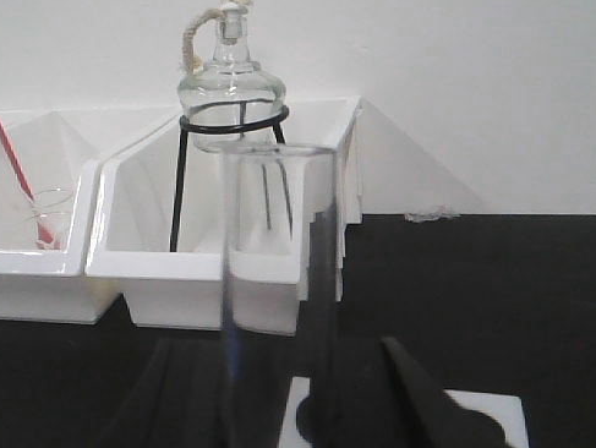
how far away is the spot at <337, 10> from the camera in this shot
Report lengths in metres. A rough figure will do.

about 0.52 metres

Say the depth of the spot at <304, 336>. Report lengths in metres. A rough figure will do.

about 0.10 metres

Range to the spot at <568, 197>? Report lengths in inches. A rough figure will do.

about 21 inches

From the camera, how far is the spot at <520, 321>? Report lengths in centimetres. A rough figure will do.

about 40 centimetres

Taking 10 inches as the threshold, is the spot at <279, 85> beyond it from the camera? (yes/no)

yes

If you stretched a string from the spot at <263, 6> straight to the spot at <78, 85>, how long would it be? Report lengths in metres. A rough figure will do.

about 0.20 metres

